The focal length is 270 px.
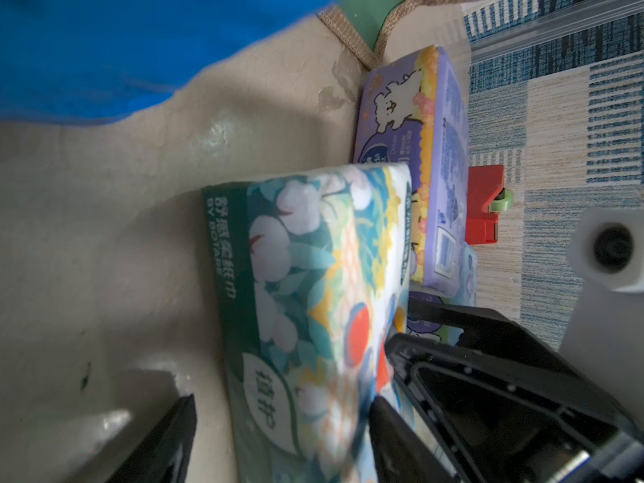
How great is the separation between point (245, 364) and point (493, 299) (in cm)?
64.1

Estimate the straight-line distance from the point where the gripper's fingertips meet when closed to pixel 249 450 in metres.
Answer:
0.035

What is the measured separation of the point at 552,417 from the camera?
0.413 ft

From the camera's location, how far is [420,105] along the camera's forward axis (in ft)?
0.528

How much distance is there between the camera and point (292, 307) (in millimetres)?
78

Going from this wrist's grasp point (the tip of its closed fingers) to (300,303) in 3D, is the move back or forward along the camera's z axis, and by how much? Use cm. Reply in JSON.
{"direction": "back", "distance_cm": 1.8}

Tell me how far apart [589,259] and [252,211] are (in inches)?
6.78

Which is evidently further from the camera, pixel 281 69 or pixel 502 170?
pixel 502 170

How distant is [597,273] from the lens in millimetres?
151

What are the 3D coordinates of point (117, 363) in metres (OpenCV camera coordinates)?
(-0.062, 0.035, 0.074)

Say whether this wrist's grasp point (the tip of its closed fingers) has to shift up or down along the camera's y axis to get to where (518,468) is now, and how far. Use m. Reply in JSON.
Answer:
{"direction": "down", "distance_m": 0.043}

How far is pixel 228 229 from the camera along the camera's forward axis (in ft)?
0.276

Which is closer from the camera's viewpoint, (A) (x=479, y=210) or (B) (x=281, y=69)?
(B) (x=281, y=69)

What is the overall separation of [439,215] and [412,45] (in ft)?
0.578

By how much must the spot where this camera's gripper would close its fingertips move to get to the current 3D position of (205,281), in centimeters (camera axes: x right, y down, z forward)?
(-3.1, -3.4, 0.2)

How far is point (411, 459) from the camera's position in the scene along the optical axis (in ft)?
0.247

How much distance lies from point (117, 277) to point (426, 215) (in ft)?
0.471

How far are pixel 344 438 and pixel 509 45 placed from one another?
75.8cm

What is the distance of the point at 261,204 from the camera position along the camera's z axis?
75mm

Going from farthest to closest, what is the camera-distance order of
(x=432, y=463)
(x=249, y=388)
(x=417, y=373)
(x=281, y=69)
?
(x=417, y=373), (x=281, y=69), (x=249, y=388), (x=432, y=463)

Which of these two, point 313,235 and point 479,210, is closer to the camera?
point 313,235

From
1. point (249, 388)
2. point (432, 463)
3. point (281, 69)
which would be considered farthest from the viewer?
point (281, 69)

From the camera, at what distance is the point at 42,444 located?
0.061 meters

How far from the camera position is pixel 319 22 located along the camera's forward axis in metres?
0.138

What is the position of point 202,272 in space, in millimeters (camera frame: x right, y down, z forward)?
(-45, 11, 96)

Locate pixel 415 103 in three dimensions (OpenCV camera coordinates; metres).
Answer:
(0.052, -0.074, 0.162)

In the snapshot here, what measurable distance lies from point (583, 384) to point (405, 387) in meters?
0.068
